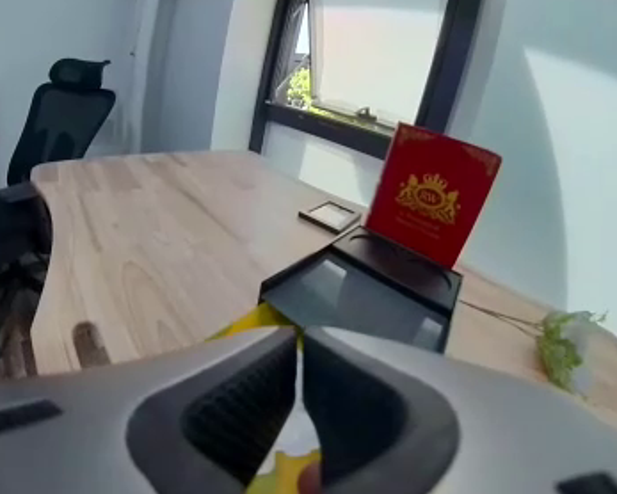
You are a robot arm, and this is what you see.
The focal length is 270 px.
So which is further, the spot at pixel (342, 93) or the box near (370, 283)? spot at pixel (342, 93)
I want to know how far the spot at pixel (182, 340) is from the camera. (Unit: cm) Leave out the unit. 29.8
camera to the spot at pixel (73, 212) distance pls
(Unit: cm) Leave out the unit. 42.1
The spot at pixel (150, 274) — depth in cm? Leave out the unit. 36.6
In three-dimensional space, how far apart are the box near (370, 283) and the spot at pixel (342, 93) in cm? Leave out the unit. 124.1
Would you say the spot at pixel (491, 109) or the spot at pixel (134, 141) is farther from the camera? spot at pixel (134, 141)
